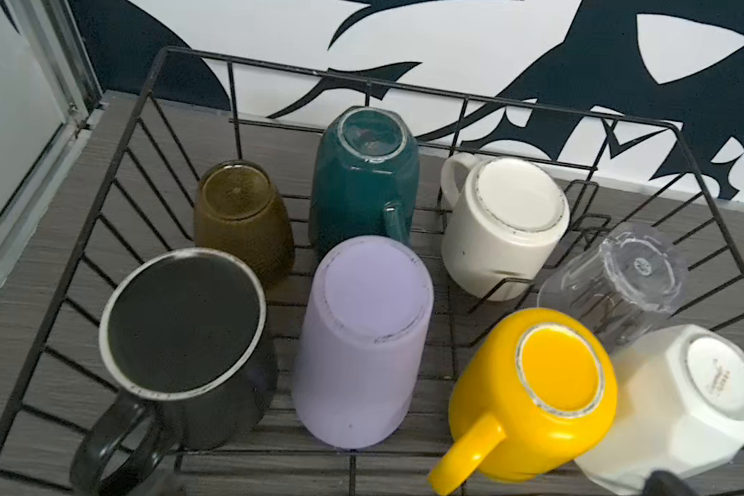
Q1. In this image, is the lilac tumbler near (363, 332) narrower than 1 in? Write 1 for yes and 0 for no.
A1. 0

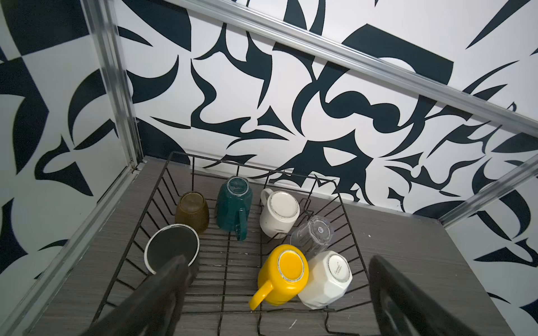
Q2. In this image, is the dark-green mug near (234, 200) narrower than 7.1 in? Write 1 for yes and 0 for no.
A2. 1

